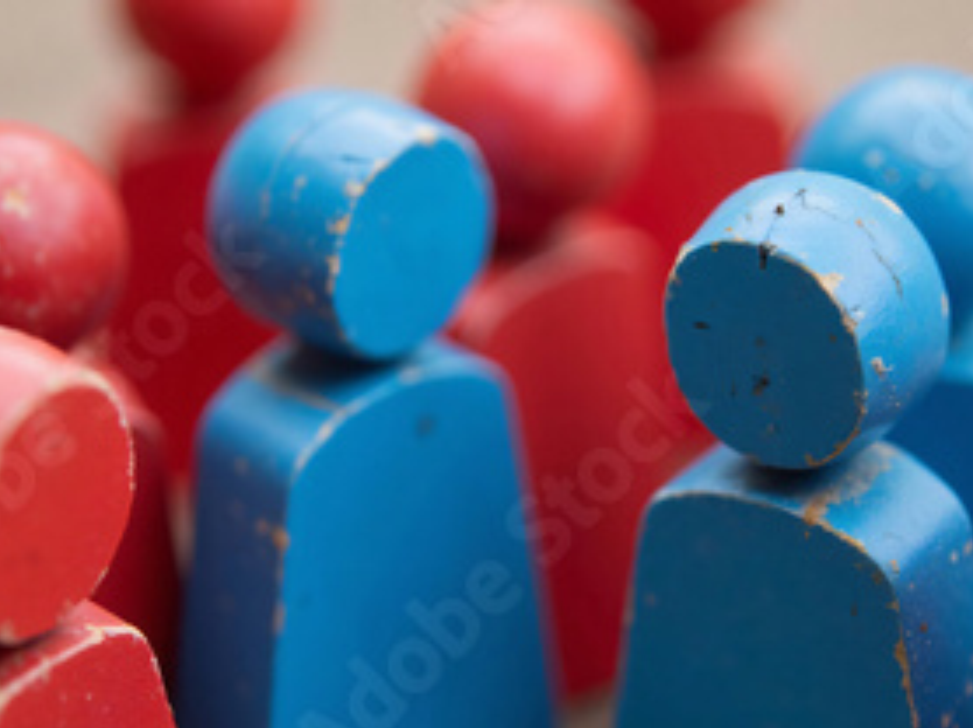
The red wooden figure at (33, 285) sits 7.0 inches from the camera.
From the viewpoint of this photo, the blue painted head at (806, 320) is 6.3 inches away.
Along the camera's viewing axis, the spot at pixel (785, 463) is 6.5 inches out.
